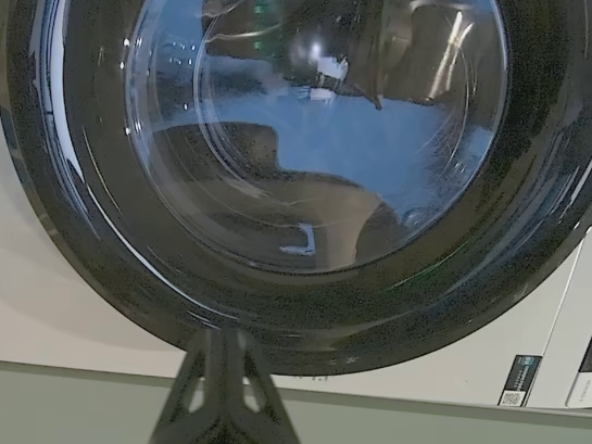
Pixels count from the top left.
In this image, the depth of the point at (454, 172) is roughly 46.5 centimetres.
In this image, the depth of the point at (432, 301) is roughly 47.9 centimetres.
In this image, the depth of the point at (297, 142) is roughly 47.8 centimetres.
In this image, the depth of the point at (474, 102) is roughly 45.1 centimetres.
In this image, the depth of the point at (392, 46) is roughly 44.6 centimetres.
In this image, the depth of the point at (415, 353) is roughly 48.9 centimetres.
